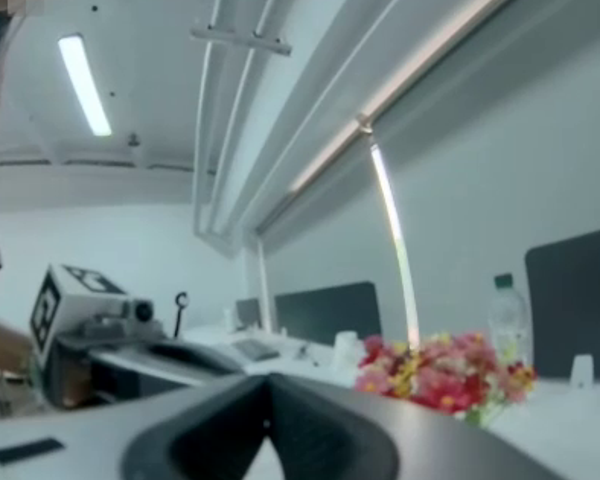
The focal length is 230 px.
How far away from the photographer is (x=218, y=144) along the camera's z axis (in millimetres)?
2808

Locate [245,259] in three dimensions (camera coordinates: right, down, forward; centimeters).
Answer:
(-61.1, 22.1, 255.0)

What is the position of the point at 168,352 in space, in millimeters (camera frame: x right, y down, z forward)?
(-100, 86, 145)

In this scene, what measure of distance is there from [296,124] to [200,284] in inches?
95.34

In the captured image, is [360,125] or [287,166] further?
[287,166]

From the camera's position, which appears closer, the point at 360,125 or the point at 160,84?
the point at 360,125

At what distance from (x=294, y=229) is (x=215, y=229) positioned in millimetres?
1641

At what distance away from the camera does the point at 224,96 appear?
2.090 meters

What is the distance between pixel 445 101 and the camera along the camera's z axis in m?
0.713

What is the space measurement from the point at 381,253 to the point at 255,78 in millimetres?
1048

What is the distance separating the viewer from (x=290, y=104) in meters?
1.186

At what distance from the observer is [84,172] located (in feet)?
8.495

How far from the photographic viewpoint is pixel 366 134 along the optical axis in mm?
1090

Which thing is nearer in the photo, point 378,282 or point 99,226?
point 378,282

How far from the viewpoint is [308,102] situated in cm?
118.8

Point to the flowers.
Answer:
(443, 372)

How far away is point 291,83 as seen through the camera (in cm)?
107.9

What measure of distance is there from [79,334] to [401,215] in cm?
102.3
